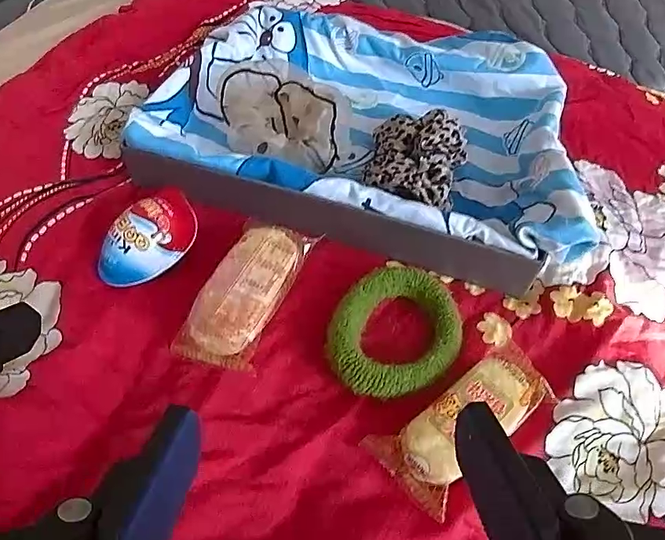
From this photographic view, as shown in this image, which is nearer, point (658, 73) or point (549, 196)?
point (549, 196)

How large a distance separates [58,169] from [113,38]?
0.22 meters

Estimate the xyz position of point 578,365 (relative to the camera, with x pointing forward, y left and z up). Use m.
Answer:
(0.250, -0.143, -0.054)

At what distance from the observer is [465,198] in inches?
13.46

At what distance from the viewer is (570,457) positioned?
222 millimetres

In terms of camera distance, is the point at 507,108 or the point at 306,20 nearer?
the point at 507,108

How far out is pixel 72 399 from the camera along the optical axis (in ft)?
0.80

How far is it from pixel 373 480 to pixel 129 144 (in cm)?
26.8

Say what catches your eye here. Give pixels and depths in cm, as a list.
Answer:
- cream scrunchie (282, 115): 35.0 cm
- blue egg-shaped toy (148, 241): 27.8 cm
- yellow snack pack (436, 434): 21.6 cm
- orange snack pack (246, 300): 26.0 cm
- grey tray (329, 217): 30.2 cm
- leopard scrunchie (415, 155): 32.4 cm

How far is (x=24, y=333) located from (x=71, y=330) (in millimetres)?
144

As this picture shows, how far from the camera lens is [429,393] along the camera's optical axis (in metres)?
0.25

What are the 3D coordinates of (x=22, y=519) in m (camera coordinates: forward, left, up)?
(0.194, 0.167, -0.133)

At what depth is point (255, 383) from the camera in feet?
0.82

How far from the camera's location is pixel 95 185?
348 mm

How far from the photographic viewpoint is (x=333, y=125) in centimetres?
33.5

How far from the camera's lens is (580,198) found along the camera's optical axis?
26.2 centimetres

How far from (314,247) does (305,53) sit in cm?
23.5
